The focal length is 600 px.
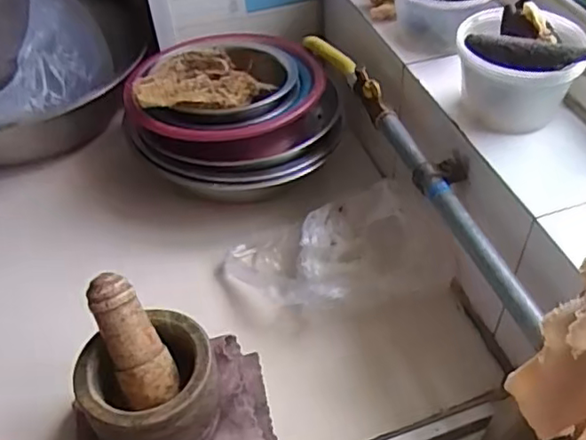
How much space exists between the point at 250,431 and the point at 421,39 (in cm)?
48.3

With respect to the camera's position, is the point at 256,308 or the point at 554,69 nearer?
the point at 554,69

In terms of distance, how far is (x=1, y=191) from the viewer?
79.6 centimetres

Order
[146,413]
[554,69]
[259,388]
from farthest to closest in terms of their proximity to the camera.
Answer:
[259,388]
[554,69]
[146,413]

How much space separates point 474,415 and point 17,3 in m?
0.83

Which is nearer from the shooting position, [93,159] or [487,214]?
[487,214]

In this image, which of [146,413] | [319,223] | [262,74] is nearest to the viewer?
[146,413]

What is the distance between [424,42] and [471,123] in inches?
7.22

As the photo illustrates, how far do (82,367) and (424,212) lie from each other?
0.36m

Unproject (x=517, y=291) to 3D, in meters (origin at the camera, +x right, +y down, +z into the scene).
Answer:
(0.178, 0.056, 0.461)

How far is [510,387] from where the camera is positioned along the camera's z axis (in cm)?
29.7

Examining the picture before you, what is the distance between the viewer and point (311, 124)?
32.14 inches

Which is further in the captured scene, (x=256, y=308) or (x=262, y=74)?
(x=262, y=74)

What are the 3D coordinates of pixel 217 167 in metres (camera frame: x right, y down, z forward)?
(-0.083, -0.058, 0.690)

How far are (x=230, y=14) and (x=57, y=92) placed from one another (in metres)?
0.25

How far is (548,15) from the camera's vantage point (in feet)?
1.82

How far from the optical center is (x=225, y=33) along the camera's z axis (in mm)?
871

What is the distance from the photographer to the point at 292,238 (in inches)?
27.33

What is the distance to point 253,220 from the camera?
73.6 cm

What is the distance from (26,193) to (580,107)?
658 millimetres

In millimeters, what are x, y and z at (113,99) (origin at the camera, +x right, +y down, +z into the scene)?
(-232, -156, 819)

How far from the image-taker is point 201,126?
683 millimetres

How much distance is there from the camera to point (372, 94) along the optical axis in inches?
26.18
